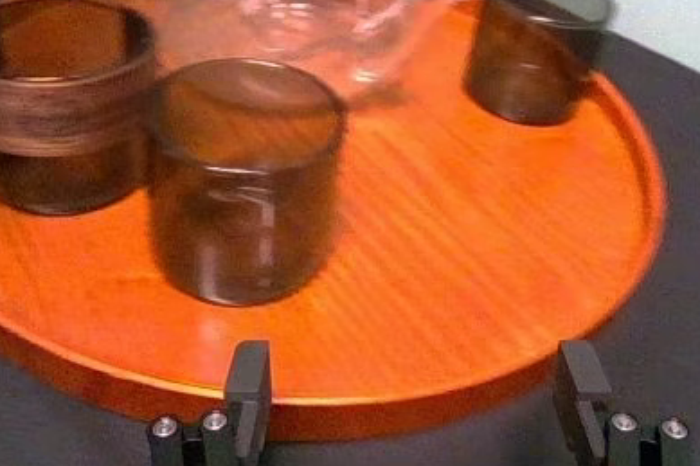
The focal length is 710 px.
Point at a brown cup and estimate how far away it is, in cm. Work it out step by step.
Location: (247, 130)
Edges: (247, 60), (247, 304)
Span in the image = 304 − 60 = 244 px
Actual span ≈ 8.5 cm
Distance from the camera = focal length × actual span ÷ span in the image = 710 × 8.5 ÷ 244 = 24.7 cm
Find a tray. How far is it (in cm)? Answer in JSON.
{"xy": [495, 238], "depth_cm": 28.7}
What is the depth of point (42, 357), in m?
0.20
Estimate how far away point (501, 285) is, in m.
0.27
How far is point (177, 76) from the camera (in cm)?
23.9
